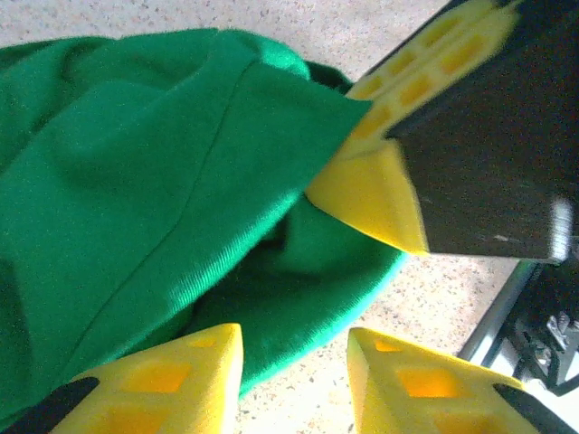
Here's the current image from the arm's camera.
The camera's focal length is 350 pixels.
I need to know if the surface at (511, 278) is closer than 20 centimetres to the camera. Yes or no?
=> no
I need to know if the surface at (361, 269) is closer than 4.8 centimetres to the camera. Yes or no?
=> no
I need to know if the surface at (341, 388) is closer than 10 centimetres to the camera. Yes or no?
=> no
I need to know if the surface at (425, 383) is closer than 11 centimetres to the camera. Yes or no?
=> yes
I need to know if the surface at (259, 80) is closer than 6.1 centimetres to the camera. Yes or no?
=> no
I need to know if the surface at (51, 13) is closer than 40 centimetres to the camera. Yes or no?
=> yes
